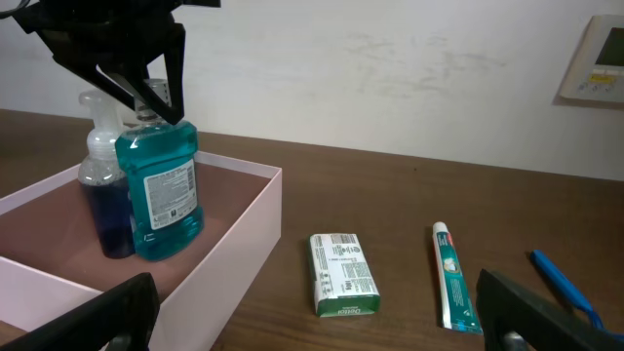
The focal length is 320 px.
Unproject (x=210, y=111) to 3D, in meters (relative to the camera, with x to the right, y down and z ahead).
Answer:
(-0.201, -0.127, 0.641)

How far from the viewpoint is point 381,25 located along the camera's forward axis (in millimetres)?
523

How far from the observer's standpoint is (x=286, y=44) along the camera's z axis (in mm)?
558

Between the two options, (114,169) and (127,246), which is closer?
(114,169)

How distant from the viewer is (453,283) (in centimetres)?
31.0

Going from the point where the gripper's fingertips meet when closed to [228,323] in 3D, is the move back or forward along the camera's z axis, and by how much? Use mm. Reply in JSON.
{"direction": "forward", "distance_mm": 180}

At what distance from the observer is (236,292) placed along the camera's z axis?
0.28 meters

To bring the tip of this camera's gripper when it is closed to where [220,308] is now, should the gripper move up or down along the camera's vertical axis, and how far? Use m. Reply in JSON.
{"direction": "down", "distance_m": 0.074}

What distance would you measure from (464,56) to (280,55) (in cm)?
31.5

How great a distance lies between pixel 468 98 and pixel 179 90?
1.610 feet

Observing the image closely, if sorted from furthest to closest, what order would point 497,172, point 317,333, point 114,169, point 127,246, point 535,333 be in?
point 497,172 > point 127,246 > point 114,169 > point 317,333 > point 535,333

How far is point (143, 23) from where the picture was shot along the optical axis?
0.21 m

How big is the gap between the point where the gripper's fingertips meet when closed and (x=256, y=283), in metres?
0.24

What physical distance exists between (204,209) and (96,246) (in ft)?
0.40

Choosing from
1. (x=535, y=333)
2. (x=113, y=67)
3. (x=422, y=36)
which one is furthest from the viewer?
(x=422, y=36)

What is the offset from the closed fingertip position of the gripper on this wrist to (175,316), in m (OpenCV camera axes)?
(-0.081, 0.052, 0.096)

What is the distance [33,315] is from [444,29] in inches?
24.05

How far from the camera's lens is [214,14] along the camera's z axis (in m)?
0.55

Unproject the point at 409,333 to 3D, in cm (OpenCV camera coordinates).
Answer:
(8.8, 14.0, 27.7)

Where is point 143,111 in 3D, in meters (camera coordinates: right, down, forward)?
(-0.140, -0.053, 0.267)

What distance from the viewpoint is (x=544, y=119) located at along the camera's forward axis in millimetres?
554

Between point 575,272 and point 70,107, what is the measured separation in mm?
925

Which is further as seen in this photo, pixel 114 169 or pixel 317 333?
pixel 114 169

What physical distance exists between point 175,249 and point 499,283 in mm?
312

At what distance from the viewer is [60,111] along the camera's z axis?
693 millimetres

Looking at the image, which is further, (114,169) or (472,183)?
(472,183)

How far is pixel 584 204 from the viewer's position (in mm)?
498
